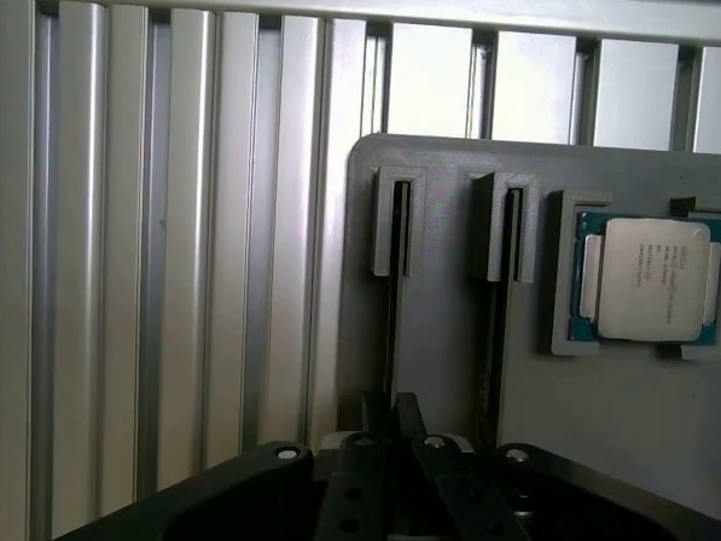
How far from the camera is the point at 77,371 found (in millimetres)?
176

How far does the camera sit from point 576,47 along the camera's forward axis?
183mm

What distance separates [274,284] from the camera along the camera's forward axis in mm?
179

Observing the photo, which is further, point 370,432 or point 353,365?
point 353,365

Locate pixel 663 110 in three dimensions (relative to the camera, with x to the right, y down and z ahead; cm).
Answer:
(11.6, -6.1, 18.3)

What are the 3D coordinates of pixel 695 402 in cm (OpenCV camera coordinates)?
(12.8, 5.1, 18.3)

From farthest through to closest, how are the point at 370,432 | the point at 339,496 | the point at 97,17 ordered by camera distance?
the point at 97,17, the point at 370,432, the point at 339,496

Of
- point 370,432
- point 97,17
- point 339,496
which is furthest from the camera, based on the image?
point 97,17

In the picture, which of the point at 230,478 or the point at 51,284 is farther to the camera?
the point at 51,284

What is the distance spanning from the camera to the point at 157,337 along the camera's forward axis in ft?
0.588

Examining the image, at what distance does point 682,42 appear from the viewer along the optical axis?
0.602 feet

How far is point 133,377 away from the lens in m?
0.177

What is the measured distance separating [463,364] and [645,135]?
112 millimetres

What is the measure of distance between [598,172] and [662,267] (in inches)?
1.59

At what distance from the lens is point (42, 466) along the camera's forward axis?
0.584 ft

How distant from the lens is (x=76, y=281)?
17.4 cm

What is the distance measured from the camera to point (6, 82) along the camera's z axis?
6.68 inches

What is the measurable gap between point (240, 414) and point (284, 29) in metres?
0.145

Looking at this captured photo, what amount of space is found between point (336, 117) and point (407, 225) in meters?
0.055

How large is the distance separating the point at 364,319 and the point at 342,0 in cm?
11.8

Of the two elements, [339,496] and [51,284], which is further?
[51,284]

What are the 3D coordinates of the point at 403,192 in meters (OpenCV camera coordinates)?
(0.014, -0.025, 0.151)
